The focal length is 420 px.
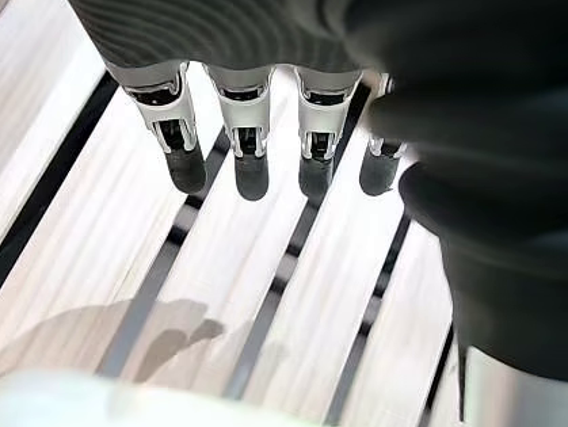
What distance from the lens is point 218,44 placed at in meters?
0.091

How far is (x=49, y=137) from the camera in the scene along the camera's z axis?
11.04 inches

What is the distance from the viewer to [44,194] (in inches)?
10.74

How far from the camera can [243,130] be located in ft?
0.571

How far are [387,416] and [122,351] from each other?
21.2cm

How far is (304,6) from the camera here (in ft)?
0.220

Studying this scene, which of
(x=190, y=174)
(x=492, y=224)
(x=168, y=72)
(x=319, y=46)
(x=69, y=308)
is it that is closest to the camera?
(x=492, y=224)

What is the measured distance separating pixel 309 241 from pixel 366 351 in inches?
3.97

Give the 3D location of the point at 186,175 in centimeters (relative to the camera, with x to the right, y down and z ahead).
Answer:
(-3.9, -1.4, 17.4)

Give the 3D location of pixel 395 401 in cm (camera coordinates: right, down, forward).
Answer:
(9.2, 15.5, 32.9)

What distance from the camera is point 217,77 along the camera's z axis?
0.469ft

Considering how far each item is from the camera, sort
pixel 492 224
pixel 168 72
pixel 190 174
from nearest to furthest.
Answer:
pixel 492 224 → pixel 168 72 → pixel 190 174

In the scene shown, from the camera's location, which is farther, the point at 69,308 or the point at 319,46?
the point at 69,308

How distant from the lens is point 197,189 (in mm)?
184

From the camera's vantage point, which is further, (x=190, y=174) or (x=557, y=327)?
(x=190, y=174)

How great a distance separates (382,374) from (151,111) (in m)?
0.279

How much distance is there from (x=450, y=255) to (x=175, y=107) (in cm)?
10.1

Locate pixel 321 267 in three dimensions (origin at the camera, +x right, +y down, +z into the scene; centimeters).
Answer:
(3.0, 4.3, 33.0)

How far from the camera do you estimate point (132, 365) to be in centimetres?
26.7

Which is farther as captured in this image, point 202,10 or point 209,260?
point 209,260

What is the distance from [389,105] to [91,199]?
259 mm

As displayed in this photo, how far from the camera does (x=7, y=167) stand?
0.267m

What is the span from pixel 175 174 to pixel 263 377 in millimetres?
185
